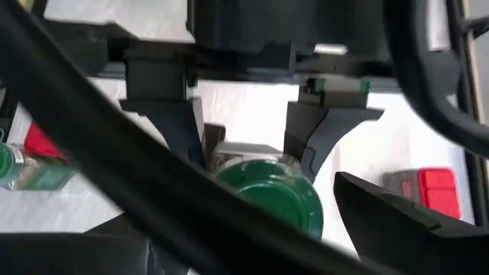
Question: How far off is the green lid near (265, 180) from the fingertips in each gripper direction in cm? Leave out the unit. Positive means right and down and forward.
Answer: -0.4, -1.1, -1.8

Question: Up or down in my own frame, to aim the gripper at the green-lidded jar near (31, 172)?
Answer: down

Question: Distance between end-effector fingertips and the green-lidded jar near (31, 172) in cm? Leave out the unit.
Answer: 31.3

